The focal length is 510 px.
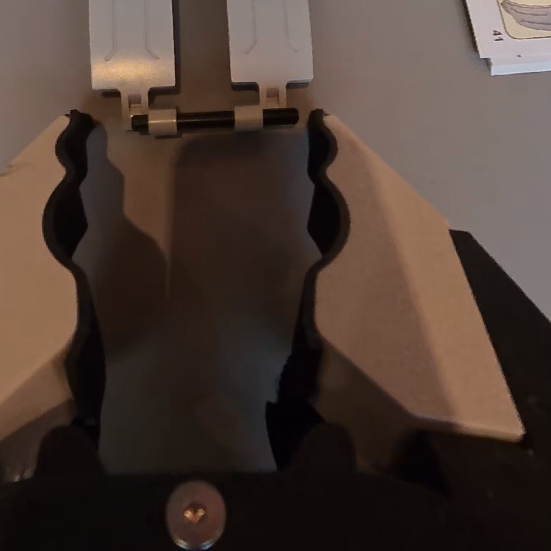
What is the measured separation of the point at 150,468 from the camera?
5.50 inches

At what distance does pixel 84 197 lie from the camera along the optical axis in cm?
14.0

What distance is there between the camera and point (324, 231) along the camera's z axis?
0.354 ft

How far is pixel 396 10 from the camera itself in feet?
0.520

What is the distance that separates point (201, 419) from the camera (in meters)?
0.142

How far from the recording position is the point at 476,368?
0.253 feet

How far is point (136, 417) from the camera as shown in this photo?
0.459 ft

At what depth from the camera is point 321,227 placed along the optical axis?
0.109 m

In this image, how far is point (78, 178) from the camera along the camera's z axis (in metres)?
0.119
